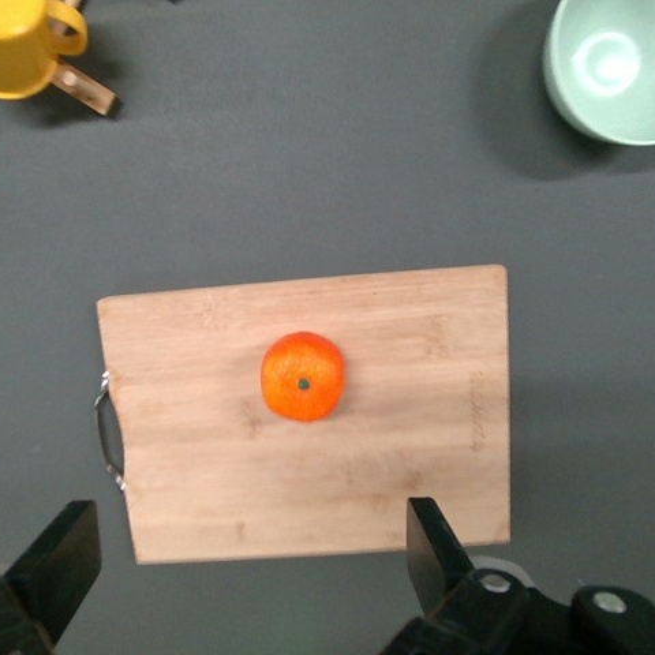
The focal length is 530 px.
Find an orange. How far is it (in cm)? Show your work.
Pixel: (303, 365)
Opposite edges: (302, 332), (302, 420)
Apparent size = 420 - 332 = 88 px
Real size ≈ 6.6 cm
Depth = focal length × real size / apparent size = 530 × 6.6 / 88 = 39.8 cm
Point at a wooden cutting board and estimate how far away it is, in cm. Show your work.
Pixel: (231, 481)
Opposite edges: (121, 431), (508, 402)
Apparent size = √((508 - 121)² + (431 - 402)²) = 388 px
Real size ≈ 32.5 cm
Depth = focal length × real size / apparent size = 530 × 32.5 / 388 = 44.4 cm
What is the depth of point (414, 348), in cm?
43.0
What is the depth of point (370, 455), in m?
0.448
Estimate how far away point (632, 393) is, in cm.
44.4
